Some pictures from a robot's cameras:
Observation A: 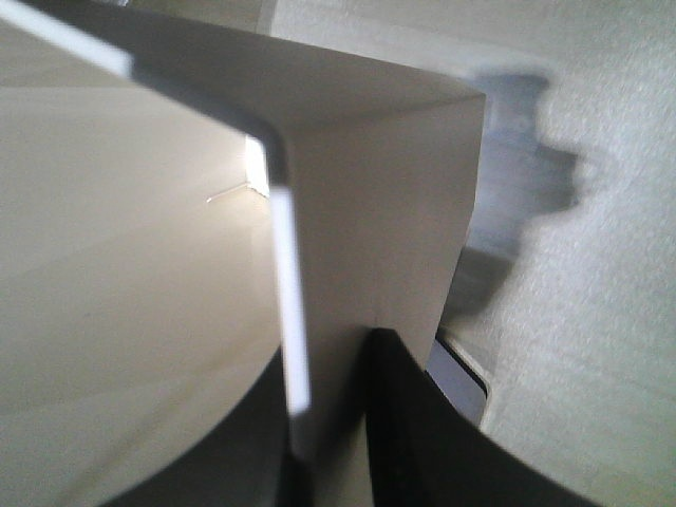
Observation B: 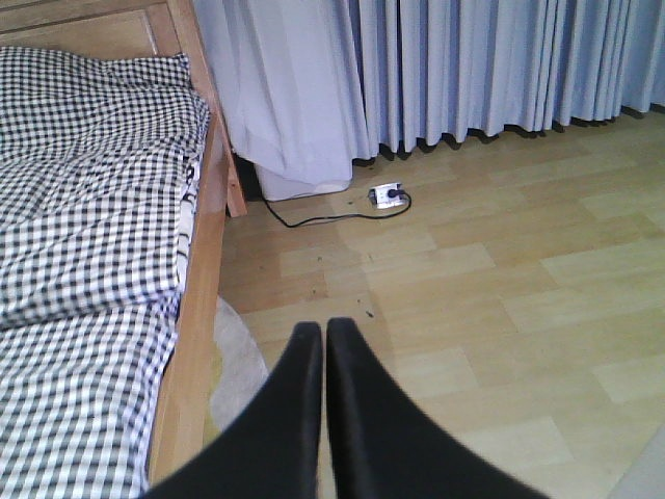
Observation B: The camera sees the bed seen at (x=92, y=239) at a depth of 83.4 cm.
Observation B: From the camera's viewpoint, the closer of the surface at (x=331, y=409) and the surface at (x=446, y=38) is the surface at (x=331, y=409).
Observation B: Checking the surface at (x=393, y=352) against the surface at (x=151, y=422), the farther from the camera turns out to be the surface at (x=393, y=352).
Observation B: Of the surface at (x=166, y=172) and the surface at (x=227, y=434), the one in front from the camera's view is the surface at (x=227, y=434).
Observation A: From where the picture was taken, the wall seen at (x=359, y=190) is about 9.7 cm away.
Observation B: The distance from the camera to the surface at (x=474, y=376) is 119.4 cm.
